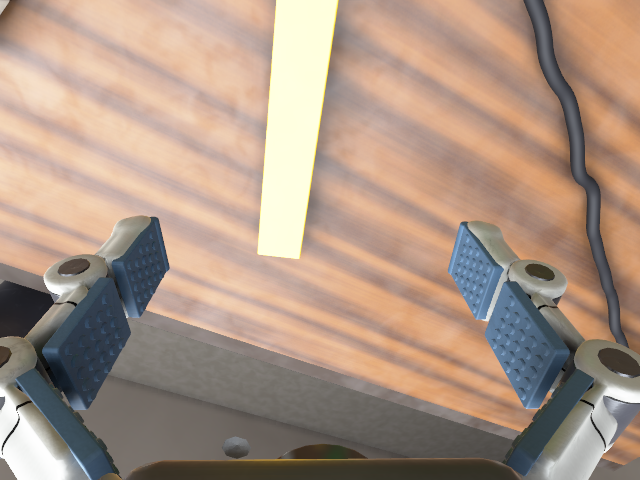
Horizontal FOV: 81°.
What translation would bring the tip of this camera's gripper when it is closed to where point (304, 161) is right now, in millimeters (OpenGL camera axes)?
(-11, 72, -199)

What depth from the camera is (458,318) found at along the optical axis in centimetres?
49.6

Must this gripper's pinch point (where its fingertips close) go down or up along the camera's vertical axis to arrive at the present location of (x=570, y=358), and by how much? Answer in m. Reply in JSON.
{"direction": "down", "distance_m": 0.028}

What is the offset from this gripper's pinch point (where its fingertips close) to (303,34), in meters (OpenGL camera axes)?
(-0.009, 0.157, -0.145)

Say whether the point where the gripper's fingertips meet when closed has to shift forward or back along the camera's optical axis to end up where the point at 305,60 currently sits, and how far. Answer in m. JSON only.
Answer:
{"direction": "forward", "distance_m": 0.154}

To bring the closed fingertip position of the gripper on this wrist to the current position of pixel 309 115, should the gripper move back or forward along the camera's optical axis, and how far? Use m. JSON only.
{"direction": "forward", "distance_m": 0.177}

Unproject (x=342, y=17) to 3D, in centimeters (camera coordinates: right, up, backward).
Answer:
(1.8, 18.2, -30.9)

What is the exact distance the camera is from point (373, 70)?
1.085ft

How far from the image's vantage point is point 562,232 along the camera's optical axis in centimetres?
42.7

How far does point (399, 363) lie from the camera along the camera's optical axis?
54.2 centimetres

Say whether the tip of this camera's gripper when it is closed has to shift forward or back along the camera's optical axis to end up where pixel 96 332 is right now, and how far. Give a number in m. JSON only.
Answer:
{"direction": "back", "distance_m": 0.045}

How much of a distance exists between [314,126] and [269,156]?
0.05 meters

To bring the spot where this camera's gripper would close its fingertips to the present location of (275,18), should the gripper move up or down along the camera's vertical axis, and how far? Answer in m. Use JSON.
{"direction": "up", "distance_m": 0.166}

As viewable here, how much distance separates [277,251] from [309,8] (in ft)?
0.72

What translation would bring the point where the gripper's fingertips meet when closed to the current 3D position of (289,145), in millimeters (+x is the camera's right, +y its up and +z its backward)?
(-23, 84, -191)

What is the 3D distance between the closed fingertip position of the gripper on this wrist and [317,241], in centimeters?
28.6

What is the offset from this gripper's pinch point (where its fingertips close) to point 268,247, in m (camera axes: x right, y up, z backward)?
(-0.050, -0.006, -0.248)

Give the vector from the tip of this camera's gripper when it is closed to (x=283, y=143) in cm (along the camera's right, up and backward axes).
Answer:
(-2.9, 8.6, -19.0)

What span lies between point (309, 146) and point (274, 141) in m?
0.03

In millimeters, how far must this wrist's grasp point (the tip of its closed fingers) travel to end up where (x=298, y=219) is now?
233
